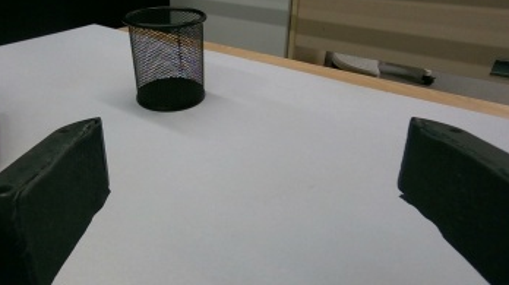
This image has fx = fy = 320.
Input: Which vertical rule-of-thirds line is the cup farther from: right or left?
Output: Right.
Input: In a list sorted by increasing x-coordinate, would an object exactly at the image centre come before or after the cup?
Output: After.
